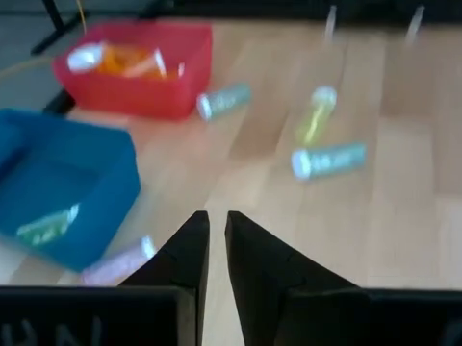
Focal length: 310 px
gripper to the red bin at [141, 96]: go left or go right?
Looks like left.

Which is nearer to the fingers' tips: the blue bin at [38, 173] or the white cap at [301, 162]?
It would be the white cap.

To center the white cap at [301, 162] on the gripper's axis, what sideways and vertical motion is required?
It's 3.7 inches to the right and 1.2 inches down.

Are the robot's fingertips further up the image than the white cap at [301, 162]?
No.

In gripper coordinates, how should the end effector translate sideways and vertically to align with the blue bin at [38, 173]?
The in-plane displacement from the gripper axis to the blue bin at [38, 173] amounts to 7.3 inches to the left and 2.5 inches down.

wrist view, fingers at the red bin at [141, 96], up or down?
Direction: up.

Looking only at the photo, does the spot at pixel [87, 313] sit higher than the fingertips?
No.

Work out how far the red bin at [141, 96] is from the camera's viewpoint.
Roughly 14.5 inches from the viewpoint.

